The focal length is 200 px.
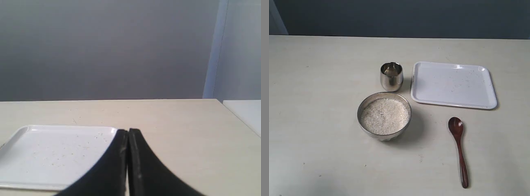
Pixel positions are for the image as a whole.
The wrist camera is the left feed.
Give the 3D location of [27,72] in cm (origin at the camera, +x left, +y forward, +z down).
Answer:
(46.3, 92.0, -8.2)

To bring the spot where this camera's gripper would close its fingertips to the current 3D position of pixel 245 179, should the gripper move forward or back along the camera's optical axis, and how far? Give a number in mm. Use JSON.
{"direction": "forward", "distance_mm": 260}

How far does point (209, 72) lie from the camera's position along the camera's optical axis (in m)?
0.94

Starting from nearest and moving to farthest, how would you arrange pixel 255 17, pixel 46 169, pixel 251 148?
1. pixel 46 169
2. pixel 251 148
3. pixel 255 17

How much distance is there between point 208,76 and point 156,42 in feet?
0.96

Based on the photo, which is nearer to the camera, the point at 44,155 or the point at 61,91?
the point at 44,155

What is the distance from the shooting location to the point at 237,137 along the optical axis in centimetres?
50.5

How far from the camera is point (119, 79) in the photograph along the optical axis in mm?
947

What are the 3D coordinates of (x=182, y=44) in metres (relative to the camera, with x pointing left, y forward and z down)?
(-0.235, 0.895, -0.205)

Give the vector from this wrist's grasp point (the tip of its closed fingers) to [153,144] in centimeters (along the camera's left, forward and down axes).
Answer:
(-5.8, 36.0, 9.4)

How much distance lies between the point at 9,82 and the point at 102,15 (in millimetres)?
530

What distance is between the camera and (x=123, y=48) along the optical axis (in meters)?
0.89

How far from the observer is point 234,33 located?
2.628 feet

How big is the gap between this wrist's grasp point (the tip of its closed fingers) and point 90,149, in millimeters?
367

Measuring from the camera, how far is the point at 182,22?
0.86 metres

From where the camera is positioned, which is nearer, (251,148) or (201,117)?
(251,148)

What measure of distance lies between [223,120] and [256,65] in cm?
27.0

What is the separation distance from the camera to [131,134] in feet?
0.35

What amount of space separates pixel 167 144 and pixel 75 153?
214mm

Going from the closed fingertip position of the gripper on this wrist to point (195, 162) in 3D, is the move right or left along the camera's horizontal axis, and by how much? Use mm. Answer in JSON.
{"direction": "right", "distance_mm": 139}

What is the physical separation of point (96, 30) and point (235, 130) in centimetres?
64.3

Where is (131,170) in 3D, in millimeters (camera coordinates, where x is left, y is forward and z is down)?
(-1, 90, 36)

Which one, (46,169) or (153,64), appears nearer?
(46,169)

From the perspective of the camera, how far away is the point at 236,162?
0.42m

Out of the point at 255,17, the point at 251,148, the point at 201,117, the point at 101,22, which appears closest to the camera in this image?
the point at 251,148

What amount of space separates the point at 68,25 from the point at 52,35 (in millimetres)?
81

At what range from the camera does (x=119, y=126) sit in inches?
21.66
